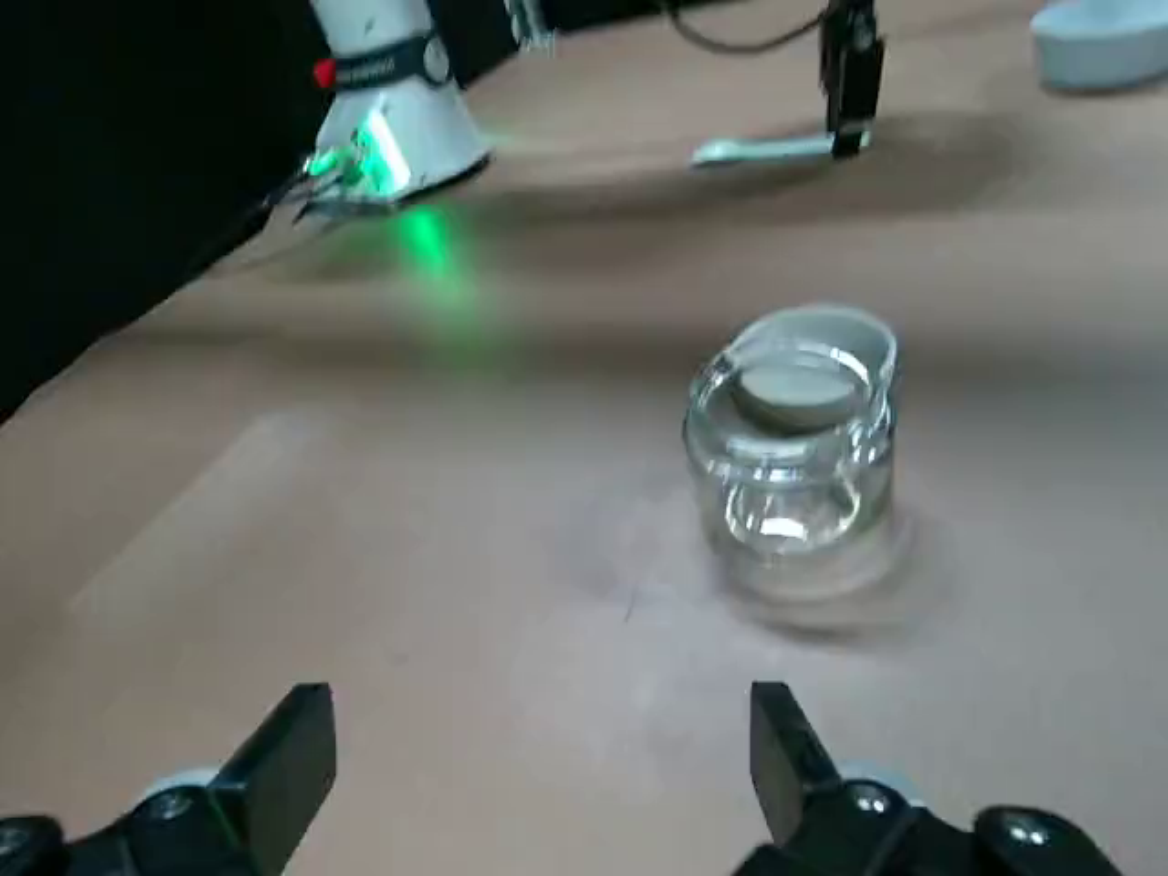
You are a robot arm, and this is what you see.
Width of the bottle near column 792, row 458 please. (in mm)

86 mm.

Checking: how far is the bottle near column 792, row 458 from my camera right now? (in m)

0.283 m.

